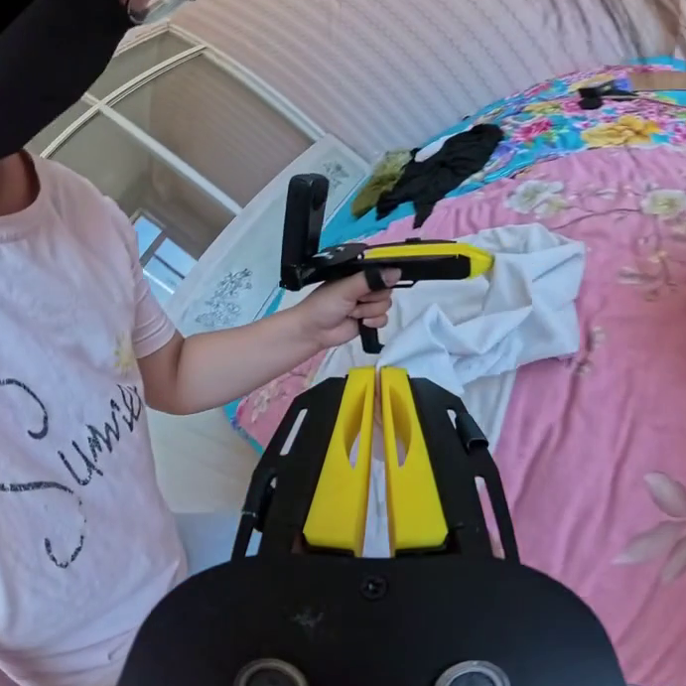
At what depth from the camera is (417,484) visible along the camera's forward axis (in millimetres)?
65

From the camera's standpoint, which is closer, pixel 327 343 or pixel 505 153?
pixel 327 343

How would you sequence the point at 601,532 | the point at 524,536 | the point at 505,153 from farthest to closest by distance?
the point at 505,153 > the point at 524,536 > the point at 601,532

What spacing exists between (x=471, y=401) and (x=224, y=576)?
12.92 inches

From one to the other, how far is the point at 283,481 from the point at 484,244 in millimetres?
540

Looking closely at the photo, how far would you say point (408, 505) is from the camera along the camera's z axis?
60 mm

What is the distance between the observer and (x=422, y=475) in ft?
0.22

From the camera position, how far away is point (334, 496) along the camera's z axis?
0.211ft

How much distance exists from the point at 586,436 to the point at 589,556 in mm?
113

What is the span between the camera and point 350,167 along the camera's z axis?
1858 millimetres

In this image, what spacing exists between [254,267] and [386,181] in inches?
33.25

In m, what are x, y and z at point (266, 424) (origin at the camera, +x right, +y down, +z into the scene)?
(-0.225, 0.231, 0.769)

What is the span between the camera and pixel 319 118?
174.2 cm

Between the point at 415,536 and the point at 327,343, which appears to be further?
the point at 327,343

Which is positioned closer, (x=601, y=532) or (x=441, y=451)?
(x=441, y=451)

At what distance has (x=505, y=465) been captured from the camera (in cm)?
24.0

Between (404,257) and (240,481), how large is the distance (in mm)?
1814

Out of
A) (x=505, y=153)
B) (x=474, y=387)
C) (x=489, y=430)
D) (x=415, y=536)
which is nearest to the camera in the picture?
(x=415, y=536)

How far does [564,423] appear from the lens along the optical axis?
0.21 m

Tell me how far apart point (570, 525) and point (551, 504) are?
2.8 cm

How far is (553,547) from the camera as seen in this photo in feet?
0.50

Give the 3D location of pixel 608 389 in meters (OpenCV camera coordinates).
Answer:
(0.262, 0.041, 0.193)

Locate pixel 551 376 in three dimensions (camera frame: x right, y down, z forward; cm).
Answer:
(23.1, 3.4, 25.2)
